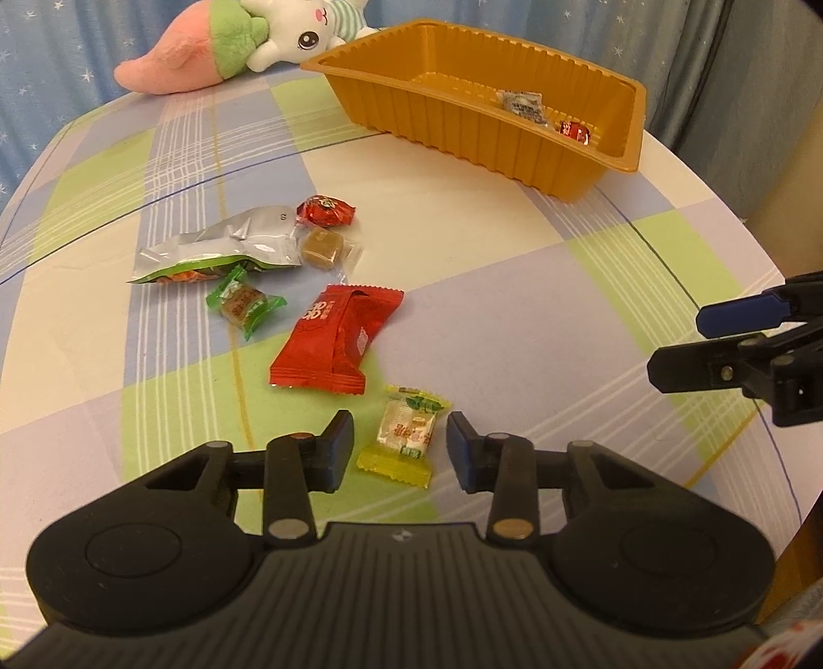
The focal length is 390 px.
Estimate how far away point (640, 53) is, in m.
0.783
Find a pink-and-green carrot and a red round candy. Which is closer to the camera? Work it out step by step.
Pink-and-green carrot: at (247, 46), depth ≈ 36.1 cm
Red round candy: at (326, 211), depth ≈ 23.4 cm
Comparison: 23.4 < 36.1
Closer to the camera: red round candy
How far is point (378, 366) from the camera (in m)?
0.192
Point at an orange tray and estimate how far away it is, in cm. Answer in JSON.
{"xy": [463, 128], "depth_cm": 25.1}
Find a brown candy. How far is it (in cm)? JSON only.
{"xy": [322, 248], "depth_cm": 21.8}
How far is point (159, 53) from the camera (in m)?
0.311
